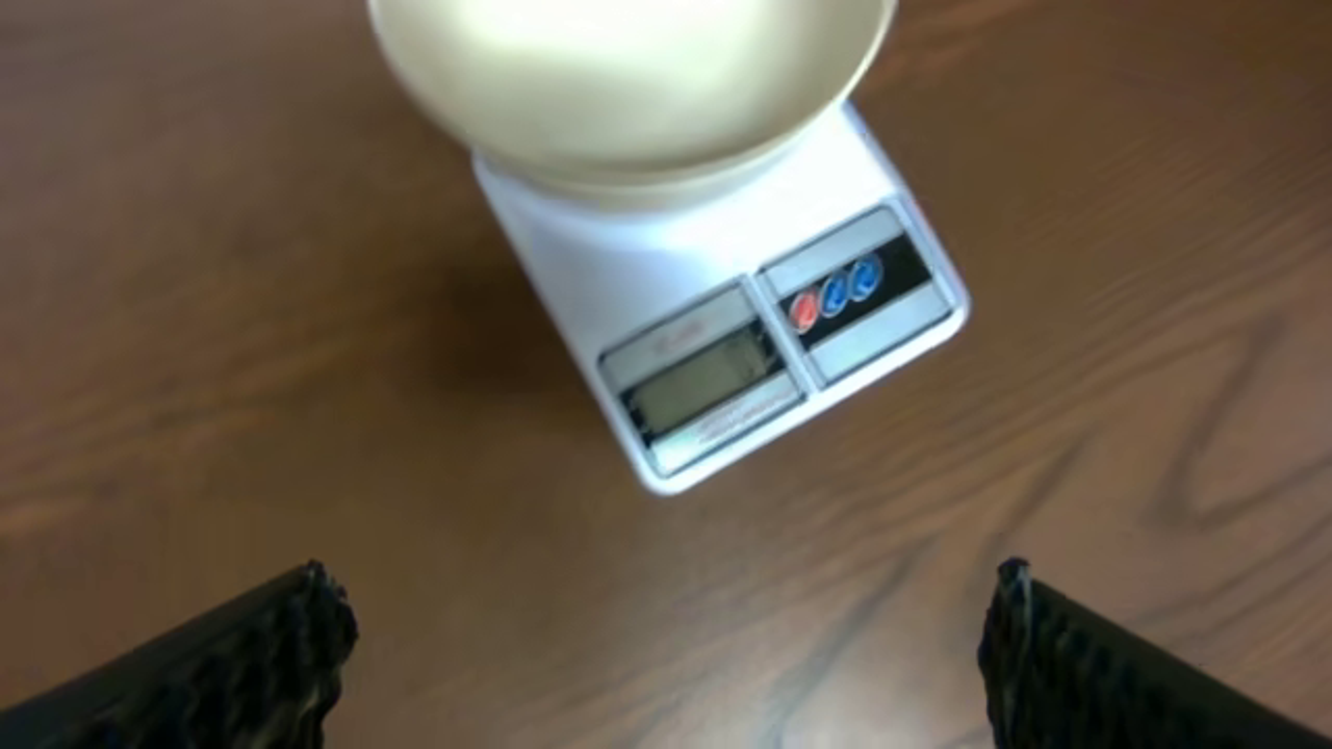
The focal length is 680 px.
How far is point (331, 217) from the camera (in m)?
0.296
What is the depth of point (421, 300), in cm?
28.9
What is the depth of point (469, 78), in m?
0.253
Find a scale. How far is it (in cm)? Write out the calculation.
Pixel: (741, 302)
Edge pixels: (562, 334), (884, 155)
Size in pixels = √((884 - 562)² + (334 - 155)²) = 368 px
Physical size ≈ 15.5 cm
Distance = focal length × physical size / size in pixels = 680 × 15.5 / 368 = 28.6 cm
